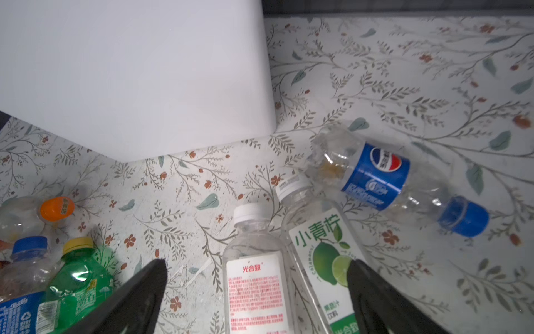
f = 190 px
The green bottle is the target. Which way does the white cap at (297, 182) have to move in the image to reach it, right or left?
left
So if the arm pushes the gripper 15 cm forward, do the fingertips end up past the white cap at (297, 182) or not? Yes or no?
Yes
Quick one: in the image, is the white cap at (297, 182) right of the yellow cap at (80, 242) or left of it?
right
Considering only vertical motion in the image, which direction moves the gripper away from the green bottle?
up
